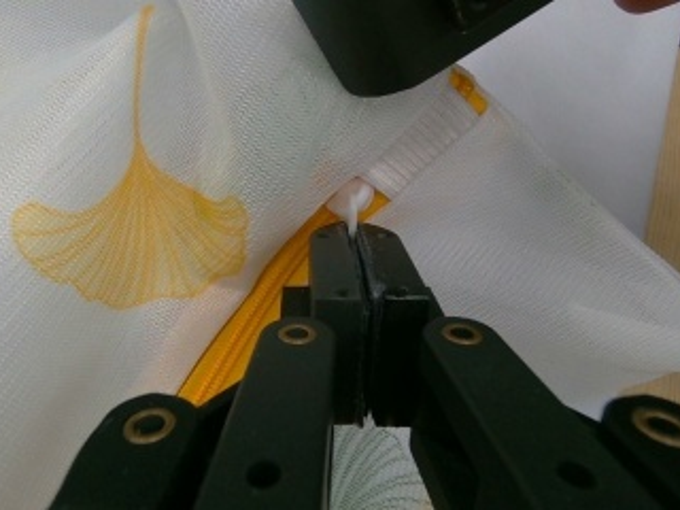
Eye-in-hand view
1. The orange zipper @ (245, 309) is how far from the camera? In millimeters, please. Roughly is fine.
approximately 107 millimeters
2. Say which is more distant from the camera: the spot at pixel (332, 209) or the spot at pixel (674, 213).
the spot at pixel (674, 213)
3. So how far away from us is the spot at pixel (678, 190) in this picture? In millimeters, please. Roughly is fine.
approximately 239 millimeters
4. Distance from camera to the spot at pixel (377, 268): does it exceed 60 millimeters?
yes
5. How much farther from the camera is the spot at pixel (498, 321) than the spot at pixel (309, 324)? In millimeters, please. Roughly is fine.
approximately 58 millimeters
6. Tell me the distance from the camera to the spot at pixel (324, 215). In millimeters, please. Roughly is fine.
approximately 122 millimeters
